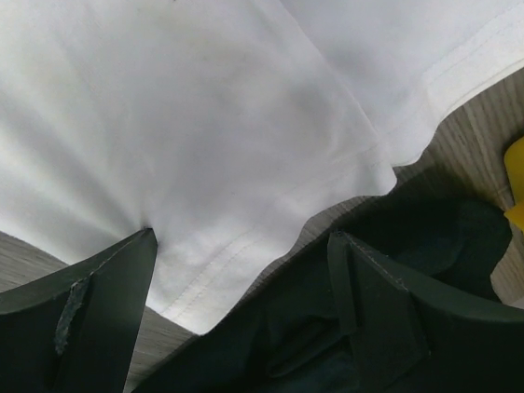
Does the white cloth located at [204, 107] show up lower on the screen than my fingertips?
No

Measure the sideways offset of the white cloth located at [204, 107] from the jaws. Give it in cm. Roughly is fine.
Left: 1 centimetre

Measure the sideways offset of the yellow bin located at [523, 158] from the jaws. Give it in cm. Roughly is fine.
Right: 13 centimetres

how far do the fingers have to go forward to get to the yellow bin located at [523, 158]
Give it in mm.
34 millimetres

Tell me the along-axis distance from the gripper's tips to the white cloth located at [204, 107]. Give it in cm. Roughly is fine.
2 centimetres

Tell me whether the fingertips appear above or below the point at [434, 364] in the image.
Above

